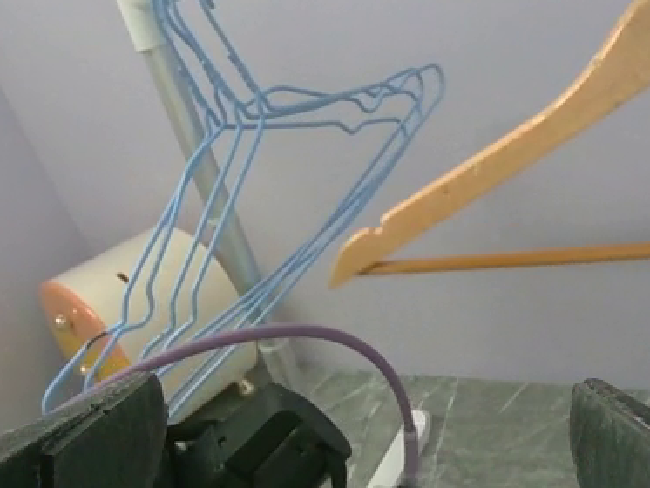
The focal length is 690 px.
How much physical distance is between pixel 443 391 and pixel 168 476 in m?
0.522

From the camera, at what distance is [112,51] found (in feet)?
2.889

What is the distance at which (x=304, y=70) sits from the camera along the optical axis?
0.766 m

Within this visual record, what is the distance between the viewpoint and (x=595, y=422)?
0.123 meters

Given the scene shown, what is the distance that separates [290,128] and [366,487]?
1.343 ft

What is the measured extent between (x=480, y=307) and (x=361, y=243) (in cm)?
43.8

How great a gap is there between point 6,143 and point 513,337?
2.411ft

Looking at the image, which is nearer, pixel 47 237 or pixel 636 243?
pixel 636 243

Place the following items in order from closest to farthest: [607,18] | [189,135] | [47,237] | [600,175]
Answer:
[189,135] → [607,18] → [600,175] → [47,237]

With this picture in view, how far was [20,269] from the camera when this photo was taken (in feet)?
3.293

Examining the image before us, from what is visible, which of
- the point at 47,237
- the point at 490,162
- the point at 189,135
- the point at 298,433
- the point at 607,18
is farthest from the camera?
the point at 47,237

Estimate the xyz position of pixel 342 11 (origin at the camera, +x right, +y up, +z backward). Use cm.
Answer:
(1.9, 23.2, -71.0)

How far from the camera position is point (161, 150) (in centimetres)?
92.8

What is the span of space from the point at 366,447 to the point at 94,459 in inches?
28.50

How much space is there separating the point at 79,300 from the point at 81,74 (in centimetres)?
30.1

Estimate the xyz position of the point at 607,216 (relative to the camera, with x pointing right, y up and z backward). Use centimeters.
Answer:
(29.0, 2.8, -68.3)

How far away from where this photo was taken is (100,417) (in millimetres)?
120

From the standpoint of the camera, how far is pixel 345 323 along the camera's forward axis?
0.926 meters

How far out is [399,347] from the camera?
0.906 m

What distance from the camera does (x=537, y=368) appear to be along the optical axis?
81.5cm

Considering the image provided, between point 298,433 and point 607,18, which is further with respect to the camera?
point 607,18

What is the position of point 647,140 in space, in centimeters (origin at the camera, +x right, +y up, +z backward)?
(30.4, 9.8, -62.8)
